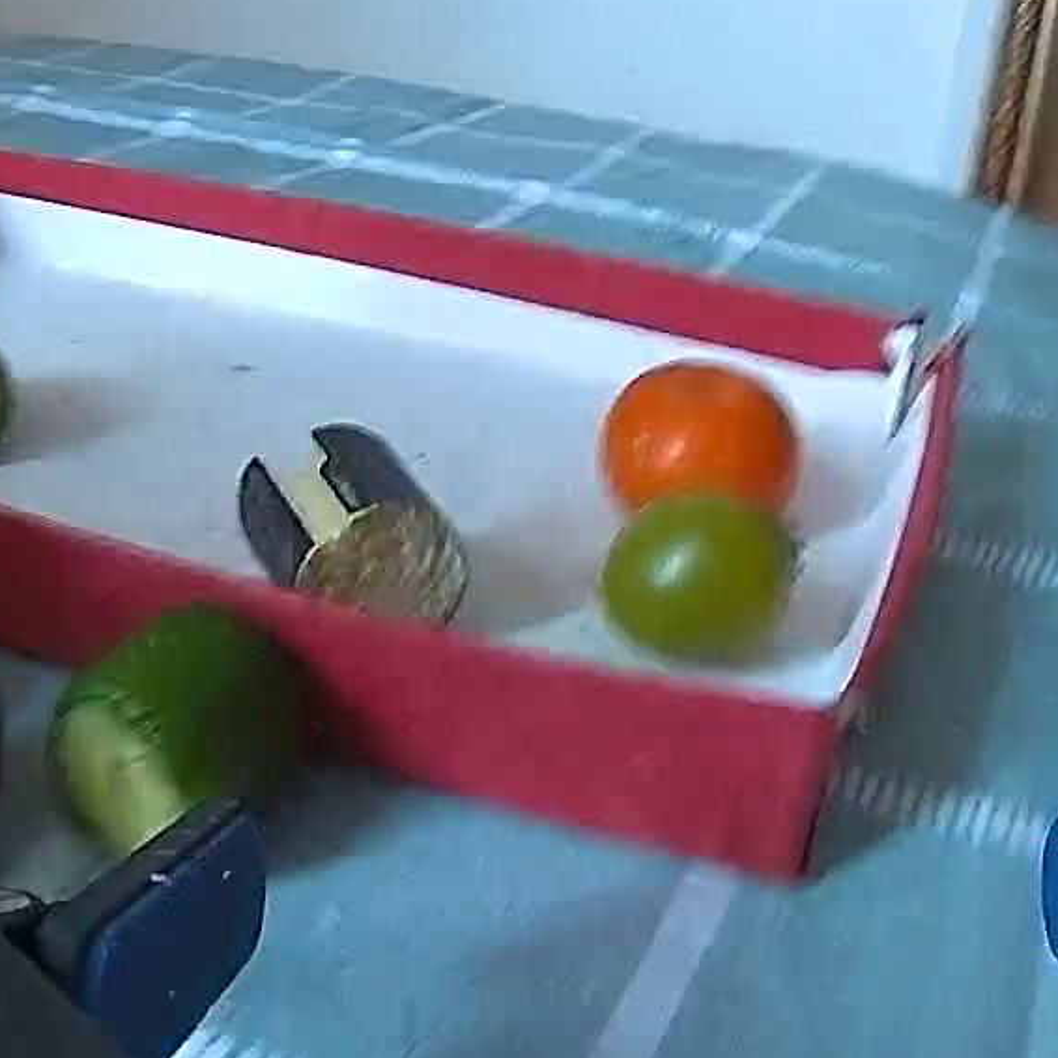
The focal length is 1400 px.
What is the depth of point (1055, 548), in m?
0.335
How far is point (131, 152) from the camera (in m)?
0.553
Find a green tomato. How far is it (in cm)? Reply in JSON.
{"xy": [694, 569], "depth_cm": 25.1}
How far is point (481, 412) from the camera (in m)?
0.349
